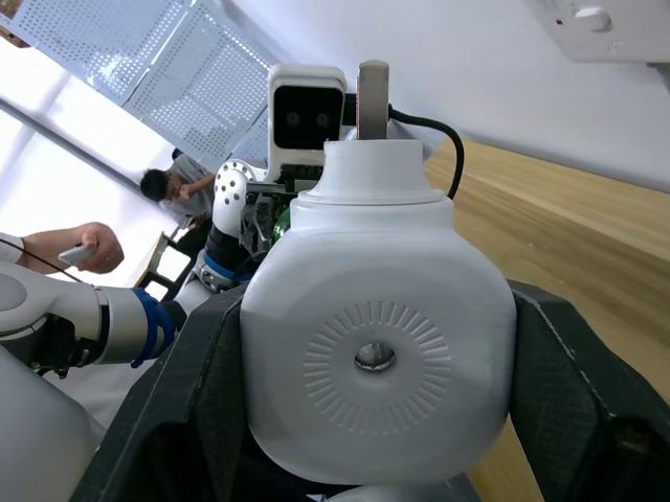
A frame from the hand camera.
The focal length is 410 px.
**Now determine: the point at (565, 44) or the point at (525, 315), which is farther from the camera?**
the point at (565, 44)

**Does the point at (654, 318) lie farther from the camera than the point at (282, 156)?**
yes

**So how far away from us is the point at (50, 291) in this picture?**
roughly 304 millimeters

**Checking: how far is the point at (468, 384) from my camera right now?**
roughly 82 millimeters

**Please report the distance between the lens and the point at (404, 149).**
roughly 84 millimeters

